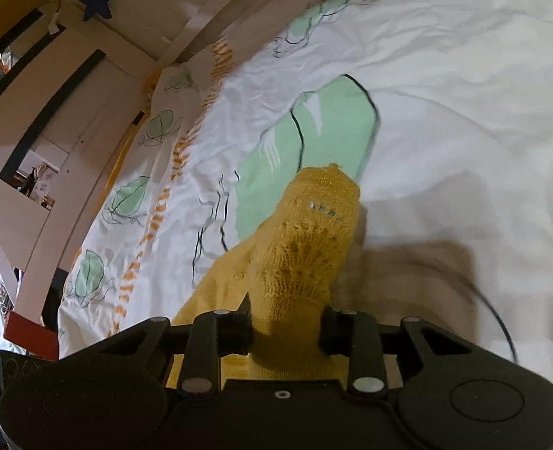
**What's the camera depth reading for the surface at (131, 14)? [millimeters]**
Looks like 919 millimeters.

**What's the camera depth reading for the surface at (173, 60)? [millimeters]**
Looks like 1097 millimeters.

**What's the camera depth reading for the surface at (129, 120)? [millimeters]**
Looks like 1057 millimeters.

**What's the camera depth reading for the surface at (208, 65)? [millimeters]**
Looks like 929 millimeters.

**What's the camera depth reading for the surface at (231, 61)? [millimeters]**
Looks like 848 millimeters.

